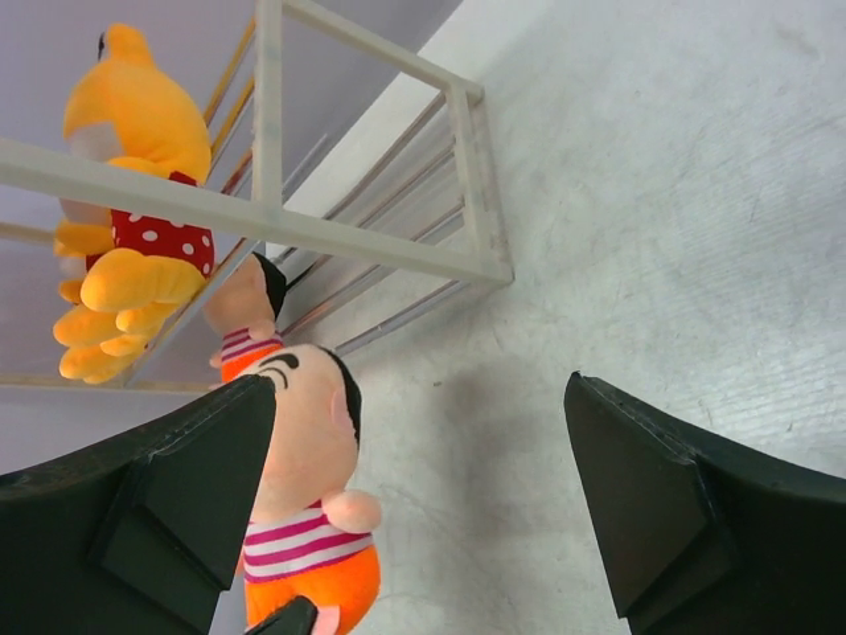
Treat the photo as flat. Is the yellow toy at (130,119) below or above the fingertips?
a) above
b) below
a)
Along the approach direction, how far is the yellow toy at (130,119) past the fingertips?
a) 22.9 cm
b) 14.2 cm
a)
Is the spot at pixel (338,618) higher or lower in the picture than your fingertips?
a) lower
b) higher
a)
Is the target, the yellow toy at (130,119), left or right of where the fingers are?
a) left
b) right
a)
